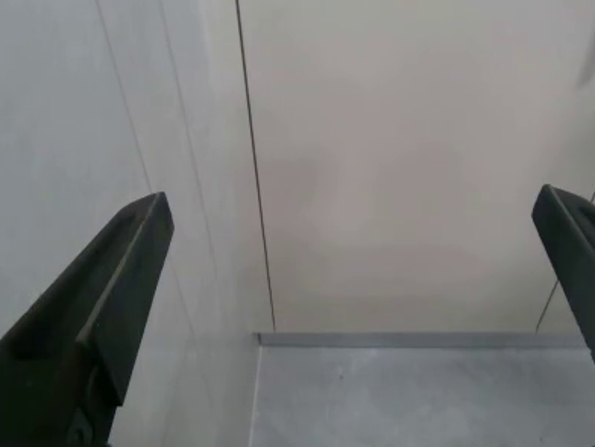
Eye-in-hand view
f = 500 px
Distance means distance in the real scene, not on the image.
[request] distance from the spot at pixel x=434, y=227 to the spot at pixel x=37, y=209?
[reply] 49.3 cm
[request] distance from the spot at pixel x=412, y=172 to the grey floor at x=412, y=403?
[reply] 39.8 cm
[request] distance from the spot at pixel x=563, y=431 to the spot at pixel x=232, y=98?
[reply] 67.3 cm
